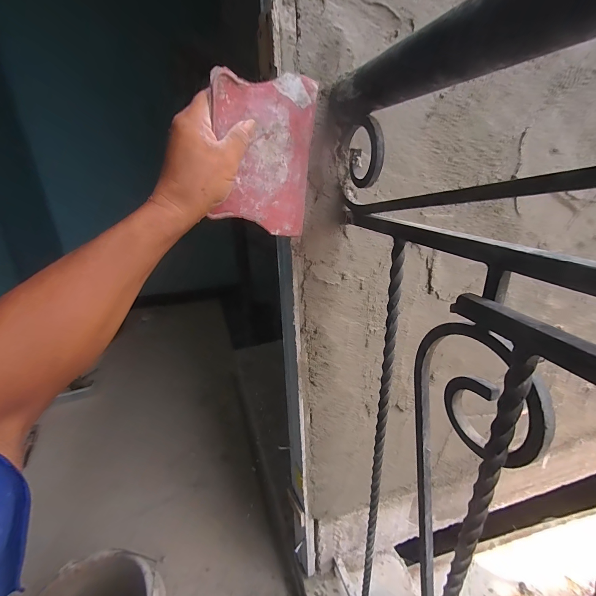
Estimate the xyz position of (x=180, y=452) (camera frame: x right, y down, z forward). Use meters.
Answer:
(-0.428, 0.562, 1.101)

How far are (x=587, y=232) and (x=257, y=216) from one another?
0.605 metres

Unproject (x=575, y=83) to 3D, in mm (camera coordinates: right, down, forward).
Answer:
(399, -310, 436)

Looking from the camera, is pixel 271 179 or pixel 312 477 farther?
pixel 312 477

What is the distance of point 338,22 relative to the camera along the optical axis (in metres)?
0.333

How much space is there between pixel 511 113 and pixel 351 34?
26.1 centimetres

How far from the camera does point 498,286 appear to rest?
0.694ft

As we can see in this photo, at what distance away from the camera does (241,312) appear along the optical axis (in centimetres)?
172.3

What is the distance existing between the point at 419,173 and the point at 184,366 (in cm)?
152.4

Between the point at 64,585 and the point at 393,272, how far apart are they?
88.6 centimetres

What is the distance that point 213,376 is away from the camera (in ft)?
5.097

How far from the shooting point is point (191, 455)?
43.13 inches

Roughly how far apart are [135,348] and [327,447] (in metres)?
1.519

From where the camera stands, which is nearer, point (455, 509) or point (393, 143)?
point (393, 143)

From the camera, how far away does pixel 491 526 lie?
101.5 centimetres

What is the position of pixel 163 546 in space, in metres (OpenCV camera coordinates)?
(-0.372, 0.688, 0.838)

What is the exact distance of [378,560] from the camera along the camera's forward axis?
735mm

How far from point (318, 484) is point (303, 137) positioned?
606mm

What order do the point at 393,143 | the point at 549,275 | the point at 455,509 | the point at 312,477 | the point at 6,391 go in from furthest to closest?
the point at 455,509, the point at 312,477, the point at 393,143, the point at 6,391, the point at 549,275

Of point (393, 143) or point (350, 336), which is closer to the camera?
point (393, 143)

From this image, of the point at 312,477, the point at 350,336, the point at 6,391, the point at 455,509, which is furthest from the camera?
the point at 455,509

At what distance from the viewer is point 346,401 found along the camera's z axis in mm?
535

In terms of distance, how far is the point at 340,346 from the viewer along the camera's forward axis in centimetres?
48.5
